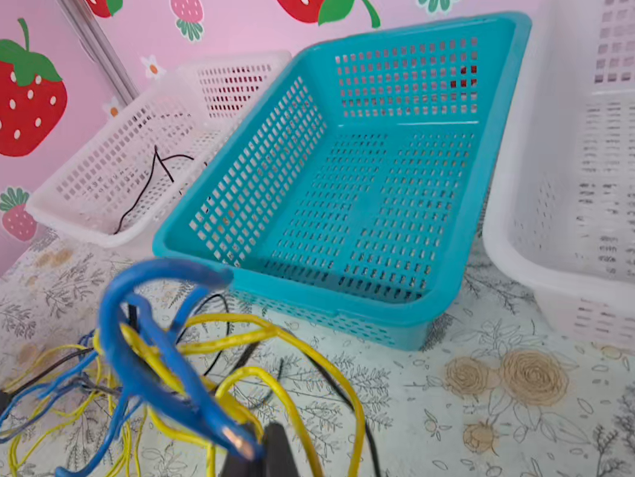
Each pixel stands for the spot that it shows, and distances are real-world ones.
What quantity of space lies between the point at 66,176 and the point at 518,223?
55.3 centimetres

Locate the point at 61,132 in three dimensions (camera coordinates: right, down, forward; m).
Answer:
(-0.500, -0.193, 0.718)

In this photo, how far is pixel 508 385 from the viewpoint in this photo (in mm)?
306

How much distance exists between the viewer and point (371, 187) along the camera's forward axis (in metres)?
0.469

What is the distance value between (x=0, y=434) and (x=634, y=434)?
0.538 m

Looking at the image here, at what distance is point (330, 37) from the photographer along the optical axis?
590 mm

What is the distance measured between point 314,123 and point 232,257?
0.705 feet

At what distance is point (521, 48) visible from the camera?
14.83 inches

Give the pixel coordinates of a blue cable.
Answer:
(122, 359)

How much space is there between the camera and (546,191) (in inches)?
13.64

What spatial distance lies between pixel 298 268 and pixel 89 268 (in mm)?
327

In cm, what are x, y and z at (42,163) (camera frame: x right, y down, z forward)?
(-51.9, -13.2, 69.3)

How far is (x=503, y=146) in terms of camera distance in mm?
303

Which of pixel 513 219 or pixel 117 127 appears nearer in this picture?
pixel 513 219

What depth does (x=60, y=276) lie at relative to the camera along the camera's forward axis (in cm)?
54.8

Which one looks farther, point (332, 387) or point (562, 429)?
point (332, 387)

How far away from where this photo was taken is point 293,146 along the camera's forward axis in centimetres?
50.2

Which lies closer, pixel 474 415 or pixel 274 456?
pixel 274 456
